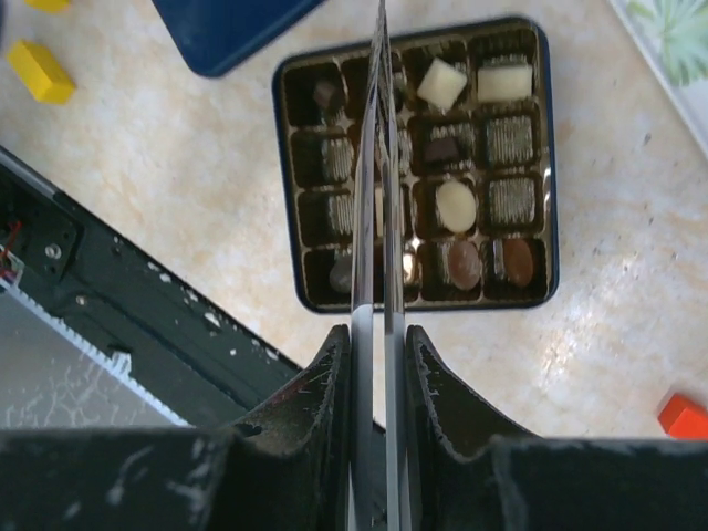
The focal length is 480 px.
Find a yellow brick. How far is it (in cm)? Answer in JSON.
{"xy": [49, 83], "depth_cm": 41.8}
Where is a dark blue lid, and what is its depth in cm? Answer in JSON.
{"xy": [221, 30], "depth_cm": 38.5}
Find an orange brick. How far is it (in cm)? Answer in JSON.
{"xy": [687, 420], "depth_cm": 32.8}
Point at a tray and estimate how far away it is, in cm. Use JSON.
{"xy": [501, 132], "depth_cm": 32.1}
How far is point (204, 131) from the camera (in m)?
0.414
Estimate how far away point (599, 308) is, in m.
0.355
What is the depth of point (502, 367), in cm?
38.1
